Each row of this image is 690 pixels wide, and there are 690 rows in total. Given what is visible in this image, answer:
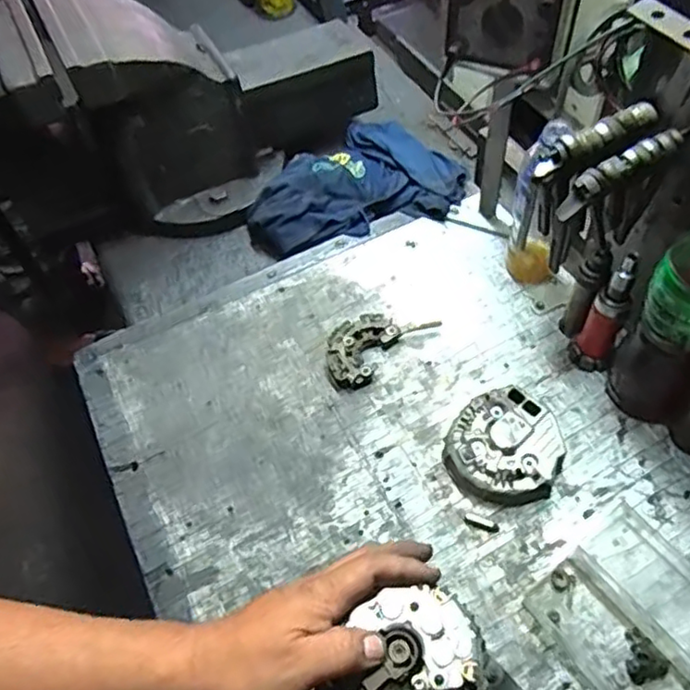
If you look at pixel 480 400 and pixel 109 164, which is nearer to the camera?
pixel 480 400

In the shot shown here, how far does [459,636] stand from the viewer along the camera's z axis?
0.408m

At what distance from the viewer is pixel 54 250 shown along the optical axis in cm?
143.1

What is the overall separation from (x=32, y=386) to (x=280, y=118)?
3.708ft

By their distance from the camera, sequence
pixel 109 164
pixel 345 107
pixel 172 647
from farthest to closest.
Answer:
1. pixel 345 107
2. pixel 109 164
3. pixel 172 647

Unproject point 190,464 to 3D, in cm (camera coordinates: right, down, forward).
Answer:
(-16.1, 12.6, 66.9)

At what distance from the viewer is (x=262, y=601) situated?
40.9cm

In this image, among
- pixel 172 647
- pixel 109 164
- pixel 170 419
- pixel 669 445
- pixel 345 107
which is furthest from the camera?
pixel 345 107

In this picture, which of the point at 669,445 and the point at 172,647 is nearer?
the point at 172,647

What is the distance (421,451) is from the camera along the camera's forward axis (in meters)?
0.652

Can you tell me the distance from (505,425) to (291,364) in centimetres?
25.4

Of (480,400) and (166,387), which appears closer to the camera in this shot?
(480,400)

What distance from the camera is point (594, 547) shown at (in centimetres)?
57.8

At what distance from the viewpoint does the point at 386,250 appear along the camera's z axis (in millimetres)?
826

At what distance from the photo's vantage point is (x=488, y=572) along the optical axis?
576 mm

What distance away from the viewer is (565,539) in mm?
584

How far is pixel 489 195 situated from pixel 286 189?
0.272m

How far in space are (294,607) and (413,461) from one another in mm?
272

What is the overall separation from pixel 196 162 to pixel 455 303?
1.314 feet

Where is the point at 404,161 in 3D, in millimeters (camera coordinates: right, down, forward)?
(87, -265, 900)

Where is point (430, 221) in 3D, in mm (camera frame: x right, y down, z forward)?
(116, -167, 840)

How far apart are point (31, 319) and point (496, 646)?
140.1 cm

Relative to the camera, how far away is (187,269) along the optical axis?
87.2cm
